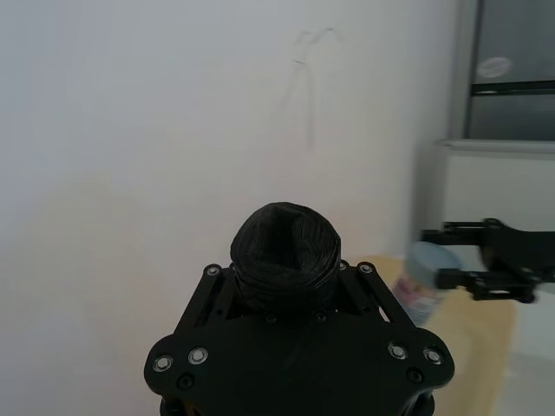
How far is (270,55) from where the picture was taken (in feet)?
1.166

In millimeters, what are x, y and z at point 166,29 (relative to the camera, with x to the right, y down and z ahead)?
(-89, -136, 267)

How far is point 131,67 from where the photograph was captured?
0.256 m

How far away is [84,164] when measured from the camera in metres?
0.251

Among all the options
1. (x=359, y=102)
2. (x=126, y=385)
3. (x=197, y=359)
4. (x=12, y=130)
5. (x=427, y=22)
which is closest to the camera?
(x=197, y=359)

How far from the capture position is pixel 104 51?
23.9cm

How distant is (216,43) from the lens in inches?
11.96

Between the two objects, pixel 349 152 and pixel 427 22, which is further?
pixel 427 22

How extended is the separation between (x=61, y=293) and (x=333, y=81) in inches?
14.87

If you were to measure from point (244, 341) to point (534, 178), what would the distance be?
2.600ft

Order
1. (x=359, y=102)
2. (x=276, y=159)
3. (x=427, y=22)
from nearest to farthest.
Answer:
(x=276, y=159) → (x=359, y=102) → (x=427, y=22)

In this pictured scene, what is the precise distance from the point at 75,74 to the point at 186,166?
4.58 inches

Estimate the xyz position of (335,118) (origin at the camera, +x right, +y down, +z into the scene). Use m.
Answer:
(0.076, -0.114, 0.460)

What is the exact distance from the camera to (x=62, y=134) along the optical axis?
23.5 cm

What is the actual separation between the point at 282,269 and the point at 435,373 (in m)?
0.059

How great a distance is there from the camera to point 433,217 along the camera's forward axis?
2.729 feet

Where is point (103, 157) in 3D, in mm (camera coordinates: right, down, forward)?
(-134, -35, 260)

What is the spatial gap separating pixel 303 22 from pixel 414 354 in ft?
1.220

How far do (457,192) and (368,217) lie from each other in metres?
0.303

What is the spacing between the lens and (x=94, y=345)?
29.0 centimetres

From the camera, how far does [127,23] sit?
24.6 cm

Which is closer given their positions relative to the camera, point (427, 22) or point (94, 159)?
point (94, 159)

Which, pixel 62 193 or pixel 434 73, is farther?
pixel 434 73
